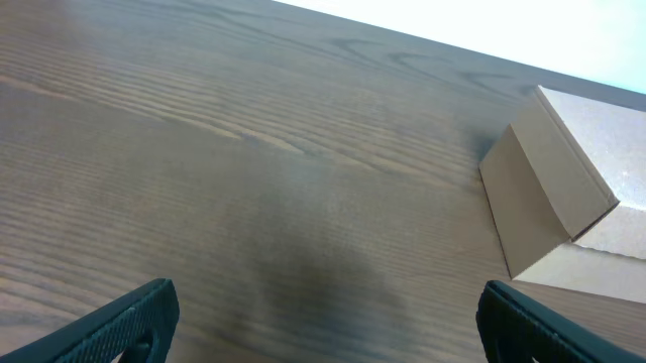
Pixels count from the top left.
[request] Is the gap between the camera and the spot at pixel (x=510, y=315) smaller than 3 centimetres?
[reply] No.
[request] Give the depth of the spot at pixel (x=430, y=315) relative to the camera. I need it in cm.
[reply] About 23.1 centimetres.
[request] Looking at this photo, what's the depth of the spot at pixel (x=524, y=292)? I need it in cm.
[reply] I'd estimate 25.8 centimetres.
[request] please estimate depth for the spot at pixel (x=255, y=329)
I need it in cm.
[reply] That's 20.4 centimetres.
